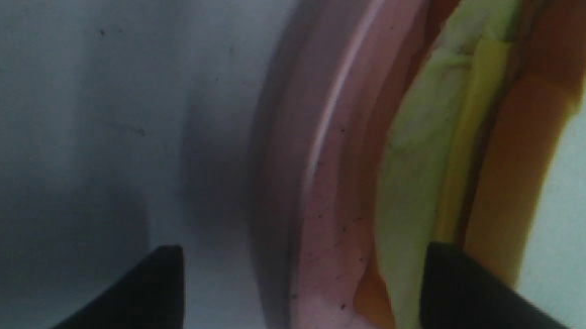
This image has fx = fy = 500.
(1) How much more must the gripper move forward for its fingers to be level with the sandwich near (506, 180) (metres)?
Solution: approximately 0.033 m
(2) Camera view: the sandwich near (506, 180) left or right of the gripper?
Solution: right
